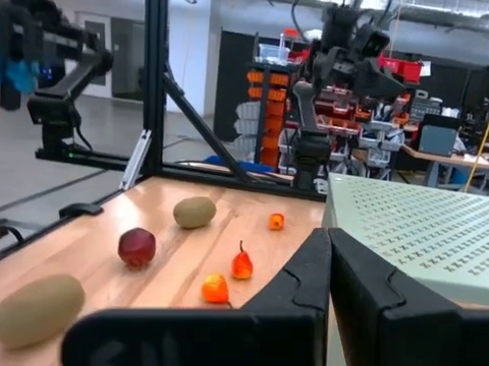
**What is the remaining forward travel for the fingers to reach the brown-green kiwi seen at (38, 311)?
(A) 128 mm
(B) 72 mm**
A

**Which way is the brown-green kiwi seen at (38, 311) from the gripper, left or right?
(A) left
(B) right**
A

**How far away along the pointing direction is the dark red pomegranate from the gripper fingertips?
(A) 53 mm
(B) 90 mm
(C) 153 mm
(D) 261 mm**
D

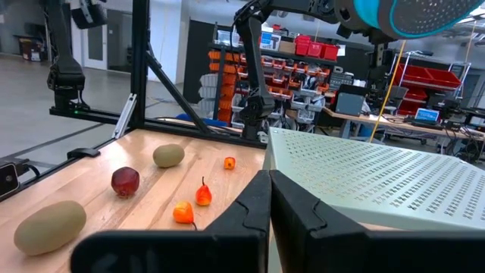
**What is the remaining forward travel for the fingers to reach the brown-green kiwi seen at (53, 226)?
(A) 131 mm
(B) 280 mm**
A

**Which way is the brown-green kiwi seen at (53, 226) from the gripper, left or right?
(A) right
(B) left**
B

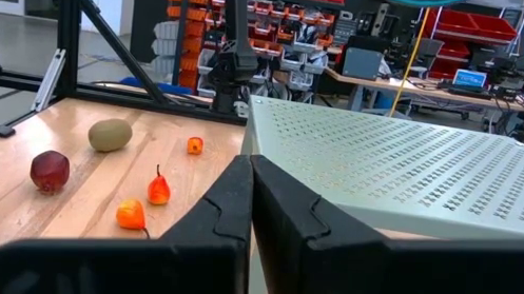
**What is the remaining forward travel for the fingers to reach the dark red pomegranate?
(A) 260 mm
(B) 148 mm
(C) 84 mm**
A

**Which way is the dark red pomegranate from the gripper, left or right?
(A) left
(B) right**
A

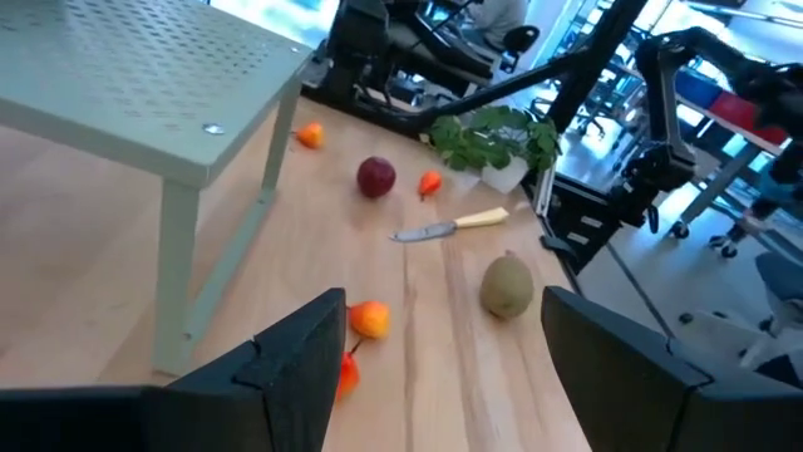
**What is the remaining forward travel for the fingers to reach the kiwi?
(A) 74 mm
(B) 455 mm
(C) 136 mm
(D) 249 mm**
D

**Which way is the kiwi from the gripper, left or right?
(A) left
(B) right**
B

